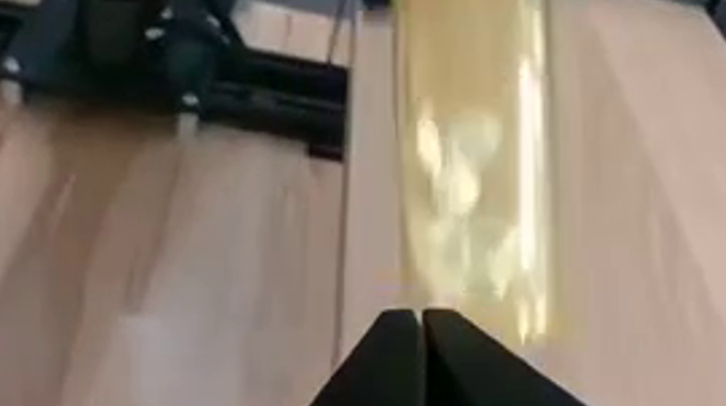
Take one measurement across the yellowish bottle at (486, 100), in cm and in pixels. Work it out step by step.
Real span ~ 2.4 cm
Edges: (398, 102), (546, 100)
Apparent span = sqrt((546 - 398)**2 + (102 - 100)**2) = 148 px
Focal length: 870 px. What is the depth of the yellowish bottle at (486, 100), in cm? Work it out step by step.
Depth = focal length * real span / apparent span = 870 * 2.4 / 148 = 14.1 cm
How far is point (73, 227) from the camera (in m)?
0.446
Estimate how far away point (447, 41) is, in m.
0.139
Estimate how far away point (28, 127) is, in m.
0.502
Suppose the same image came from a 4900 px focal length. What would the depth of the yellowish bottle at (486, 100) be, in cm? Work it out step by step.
Depth = focal length * real span / apparent span = 4900 * 2.4 / 148 = 79.5 cm
